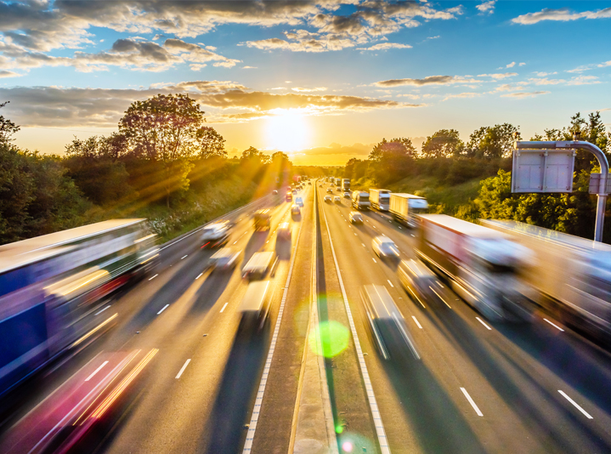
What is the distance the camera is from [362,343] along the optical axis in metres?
14.4

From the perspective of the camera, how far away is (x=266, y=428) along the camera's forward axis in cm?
954

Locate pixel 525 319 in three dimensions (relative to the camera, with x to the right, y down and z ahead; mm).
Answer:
(10033, 4203, 16703)

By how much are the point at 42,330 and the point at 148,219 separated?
99.1 feet

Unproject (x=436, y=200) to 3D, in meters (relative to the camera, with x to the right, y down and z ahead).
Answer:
(23.13, -4.73, 64.75)

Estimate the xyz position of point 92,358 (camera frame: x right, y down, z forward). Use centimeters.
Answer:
(-784, 483, 1347)

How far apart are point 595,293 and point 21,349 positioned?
19.6m

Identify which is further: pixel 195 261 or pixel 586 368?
pixel 195 261

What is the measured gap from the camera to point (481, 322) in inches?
645

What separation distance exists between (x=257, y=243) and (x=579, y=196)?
28.5 metres

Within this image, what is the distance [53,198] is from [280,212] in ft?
120

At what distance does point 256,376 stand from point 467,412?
254 inches

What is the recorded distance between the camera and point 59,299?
13484 millimetres

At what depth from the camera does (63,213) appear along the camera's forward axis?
30641 millimetres

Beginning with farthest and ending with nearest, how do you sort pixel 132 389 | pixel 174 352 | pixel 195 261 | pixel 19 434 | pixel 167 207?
pixel 167 207 → pixel 195 261 → pixel 174 352 → pixel 132 389 → pixel 19 434

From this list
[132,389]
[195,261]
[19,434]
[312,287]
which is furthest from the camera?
[195,261]

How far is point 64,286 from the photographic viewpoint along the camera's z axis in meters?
14.2

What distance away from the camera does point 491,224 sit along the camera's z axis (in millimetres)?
24906

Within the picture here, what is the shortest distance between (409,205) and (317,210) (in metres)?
23.3

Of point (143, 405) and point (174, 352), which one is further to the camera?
point (174, 352)

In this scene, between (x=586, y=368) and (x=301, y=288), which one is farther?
(x=301, y=288)

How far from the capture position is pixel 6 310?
34.8 ft

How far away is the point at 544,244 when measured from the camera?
18.0 meters
